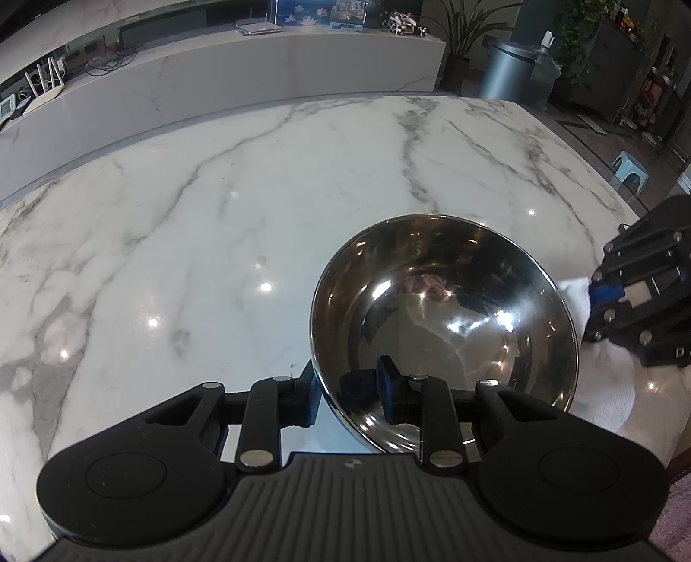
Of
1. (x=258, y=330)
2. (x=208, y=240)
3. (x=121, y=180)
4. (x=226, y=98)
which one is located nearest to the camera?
(x=258, y=330)

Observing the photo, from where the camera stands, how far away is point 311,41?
0.995 m

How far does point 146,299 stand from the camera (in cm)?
19.4

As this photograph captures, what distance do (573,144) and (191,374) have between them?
6.966 ft

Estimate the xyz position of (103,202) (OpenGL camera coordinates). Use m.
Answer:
(-0.245, 0.085, -0.240)

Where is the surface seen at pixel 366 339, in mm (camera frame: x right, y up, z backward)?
(7, -25, -156)

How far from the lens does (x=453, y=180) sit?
0.309 m

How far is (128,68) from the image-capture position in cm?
73.4

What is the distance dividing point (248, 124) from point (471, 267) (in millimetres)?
303

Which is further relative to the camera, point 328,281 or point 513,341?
point 513,341

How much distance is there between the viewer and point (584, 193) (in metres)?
0.358

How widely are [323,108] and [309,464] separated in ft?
1.332

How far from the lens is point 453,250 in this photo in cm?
16.6

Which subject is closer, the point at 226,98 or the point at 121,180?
the point at 121,180

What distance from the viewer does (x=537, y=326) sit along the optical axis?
0.152 meters

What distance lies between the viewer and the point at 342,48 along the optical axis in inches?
42.11

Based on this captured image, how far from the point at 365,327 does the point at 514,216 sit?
0.229 m

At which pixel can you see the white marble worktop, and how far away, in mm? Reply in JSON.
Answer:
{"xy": [215, 217], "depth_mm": 242}
